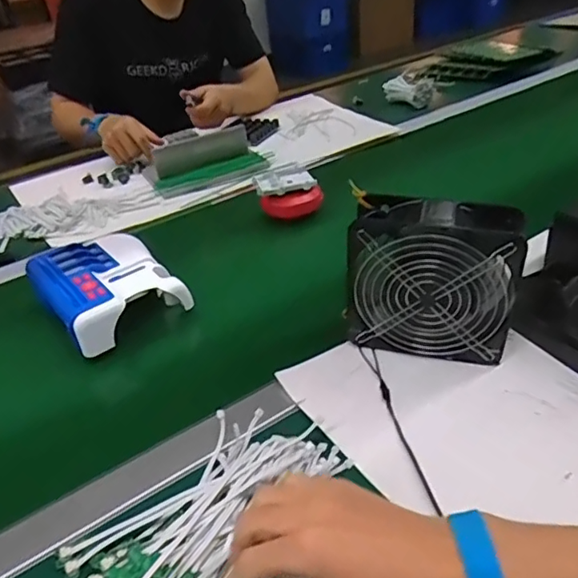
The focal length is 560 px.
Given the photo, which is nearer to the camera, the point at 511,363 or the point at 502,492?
the point at 502,492

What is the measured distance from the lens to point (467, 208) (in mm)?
485

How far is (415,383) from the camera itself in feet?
1.711

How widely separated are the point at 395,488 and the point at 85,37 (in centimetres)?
112.7

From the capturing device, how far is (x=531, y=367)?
1.749 ft

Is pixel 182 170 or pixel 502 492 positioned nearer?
pixel 502 492

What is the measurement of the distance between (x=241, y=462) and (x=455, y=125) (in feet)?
3.023

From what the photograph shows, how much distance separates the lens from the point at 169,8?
110.7 centimetres

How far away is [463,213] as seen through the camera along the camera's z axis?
19.10 inches

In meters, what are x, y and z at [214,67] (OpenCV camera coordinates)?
(-0.167, -0.494, 1.241)

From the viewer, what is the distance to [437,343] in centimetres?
53.6

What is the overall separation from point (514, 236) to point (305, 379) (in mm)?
225

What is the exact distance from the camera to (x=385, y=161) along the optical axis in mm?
1099

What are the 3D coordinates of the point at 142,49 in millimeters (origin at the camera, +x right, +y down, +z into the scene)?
(-317, -518, 1203)

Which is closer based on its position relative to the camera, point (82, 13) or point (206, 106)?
point (206, 106)

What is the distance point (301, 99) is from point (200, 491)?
105.1 cm

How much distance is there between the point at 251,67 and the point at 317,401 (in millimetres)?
996

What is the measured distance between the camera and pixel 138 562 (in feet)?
1.272

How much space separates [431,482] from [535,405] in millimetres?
128

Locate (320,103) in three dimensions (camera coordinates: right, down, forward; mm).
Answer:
(71, -418, 1257)

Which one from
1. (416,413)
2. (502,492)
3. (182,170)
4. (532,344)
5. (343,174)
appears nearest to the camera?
(502,492)

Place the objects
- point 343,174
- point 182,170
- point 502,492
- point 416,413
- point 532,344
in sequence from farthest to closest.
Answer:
point 343,174, point 182,170, point 532,344, point 416,413, point 502,492

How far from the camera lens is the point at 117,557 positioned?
39.8 centimetres
